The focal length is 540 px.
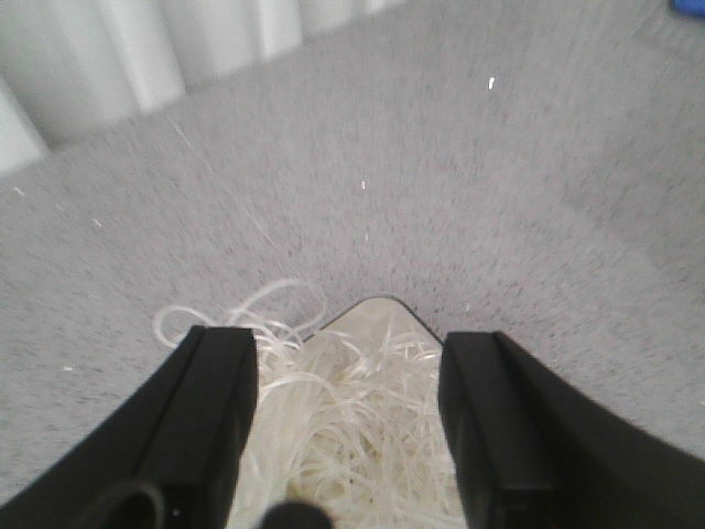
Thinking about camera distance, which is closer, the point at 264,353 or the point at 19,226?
the point at 264,353

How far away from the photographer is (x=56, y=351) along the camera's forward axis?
0.355 metres

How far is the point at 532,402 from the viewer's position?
0.287 feet

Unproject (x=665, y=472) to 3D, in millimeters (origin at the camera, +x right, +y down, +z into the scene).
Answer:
(38, 28, 66)

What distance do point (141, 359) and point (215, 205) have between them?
0.448ft

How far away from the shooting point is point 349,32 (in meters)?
0.592

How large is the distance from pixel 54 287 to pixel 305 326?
18.2 cm

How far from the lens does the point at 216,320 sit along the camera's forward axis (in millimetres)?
369

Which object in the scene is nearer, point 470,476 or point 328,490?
point 470,476

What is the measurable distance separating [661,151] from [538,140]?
105 millimetres

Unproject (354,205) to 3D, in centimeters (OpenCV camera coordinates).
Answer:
(0.1, -2.8, 43.4)

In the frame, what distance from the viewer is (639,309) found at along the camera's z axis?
375 millimetres

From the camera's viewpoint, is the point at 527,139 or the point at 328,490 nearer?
the point at 328,490

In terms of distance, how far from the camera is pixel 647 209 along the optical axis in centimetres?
43.2

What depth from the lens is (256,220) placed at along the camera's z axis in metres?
0.424

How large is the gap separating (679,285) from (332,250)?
0.249m

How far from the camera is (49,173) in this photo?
1.491 feet

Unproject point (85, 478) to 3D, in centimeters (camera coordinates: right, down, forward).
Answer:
(-3.4, 3.0, 6.9)

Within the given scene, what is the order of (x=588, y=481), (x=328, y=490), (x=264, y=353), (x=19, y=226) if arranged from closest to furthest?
1. (x=588, y=481)
2. (x=328, y=490)
3. (x=264, y=353)
4. (x=19, y=226)

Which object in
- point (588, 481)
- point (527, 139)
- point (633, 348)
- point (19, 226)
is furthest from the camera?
point (527, 139)

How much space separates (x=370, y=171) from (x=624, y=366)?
0.238 m

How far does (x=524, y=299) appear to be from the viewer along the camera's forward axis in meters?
0.380

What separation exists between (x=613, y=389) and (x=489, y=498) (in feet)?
0.993
